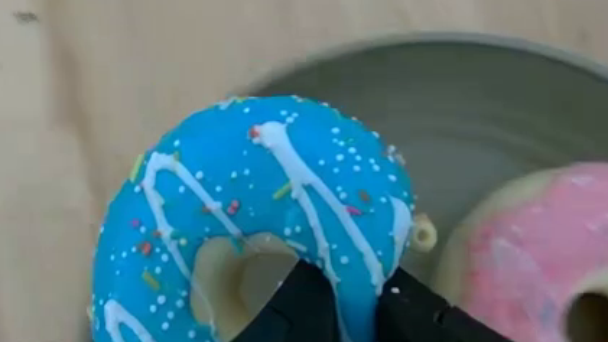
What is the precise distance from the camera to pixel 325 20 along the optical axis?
0.16m

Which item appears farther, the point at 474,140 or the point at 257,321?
the point at 474,140

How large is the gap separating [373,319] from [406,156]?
3.05 inches

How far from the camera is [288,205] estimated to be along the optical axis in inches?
3.59

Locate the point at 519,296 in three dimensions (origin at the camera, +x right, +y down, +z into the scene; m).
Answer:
(0.051, 0.030, 0.109)

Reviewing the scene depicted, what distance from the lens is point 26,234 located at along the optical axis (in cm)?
16.5

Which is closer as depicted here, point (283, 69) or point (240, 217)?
point (240, 217)

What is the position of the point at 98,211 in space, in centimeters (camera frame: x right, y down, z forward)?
(-7.2, 1.4, 16.2)

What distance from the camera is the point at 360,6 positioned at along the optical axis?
158 mm

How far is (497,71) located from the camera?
0.15 meters

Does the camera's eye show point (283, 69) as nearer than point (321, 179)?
No

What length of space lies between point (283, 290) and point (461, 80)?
0.10 meters

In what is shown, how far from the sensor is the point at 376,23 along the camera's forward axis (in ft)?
0.51

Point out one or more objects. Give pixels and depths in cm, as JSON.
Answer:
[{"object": "pink donut", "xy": [584, 277], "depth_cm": 10.8}]

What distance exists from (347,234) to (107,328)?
0.186 ft

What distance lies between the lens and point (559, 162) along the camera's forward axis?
141mm

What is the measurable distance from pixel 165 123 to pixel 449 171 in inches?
3.79

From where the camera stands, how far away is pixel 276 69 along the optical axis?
15.8cm
